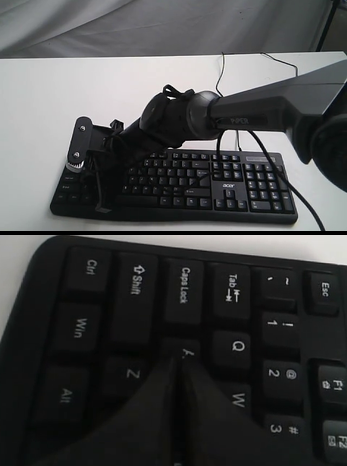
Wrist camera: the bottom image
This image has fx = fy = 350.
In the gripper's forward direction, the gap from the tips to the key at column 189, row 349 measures 16 millimetres.
